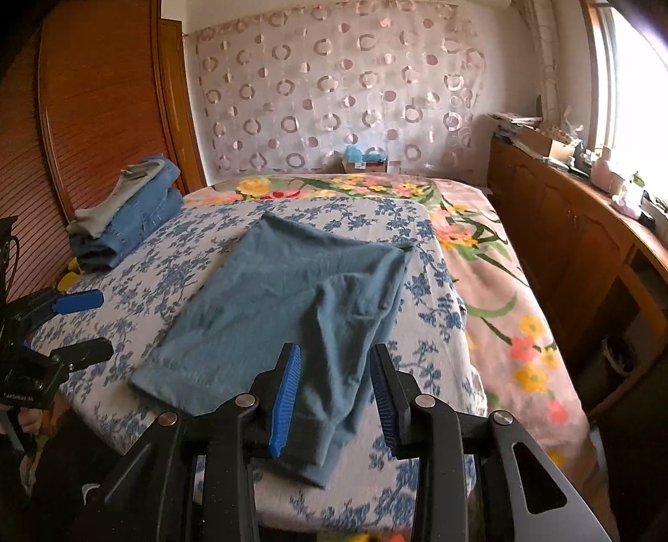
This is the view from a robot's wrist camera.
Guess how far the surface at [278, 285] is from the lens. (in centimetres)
24 cm

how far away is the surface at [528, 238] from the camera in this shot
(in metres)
1.26 m

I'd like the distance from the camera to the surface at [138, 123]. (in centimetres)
80 cm

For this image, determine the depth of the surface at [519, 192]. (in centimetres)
132 cm

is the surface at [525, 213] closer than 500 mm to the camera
Nope

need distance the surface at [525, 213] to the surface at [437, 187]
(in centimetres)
66 cm

